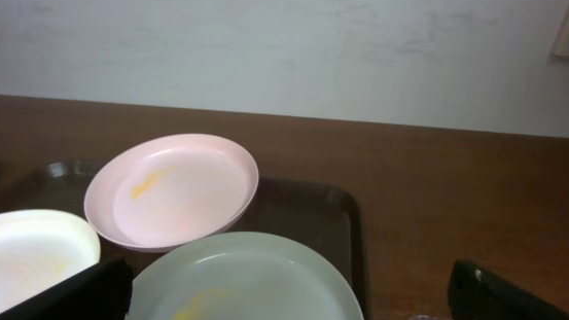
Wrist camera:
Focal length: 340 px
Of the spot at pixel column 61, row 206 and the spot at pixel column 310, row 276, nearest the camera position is the spot at pixel column 310, row 276.
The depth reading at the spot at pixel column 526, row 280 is 31.1 centimetres.
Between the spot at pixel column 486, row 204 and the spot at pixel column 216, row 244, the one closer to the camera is the spot at pixel column 216, row 244.
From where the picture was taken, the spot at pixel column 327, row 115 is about 62.4 centimetres away.
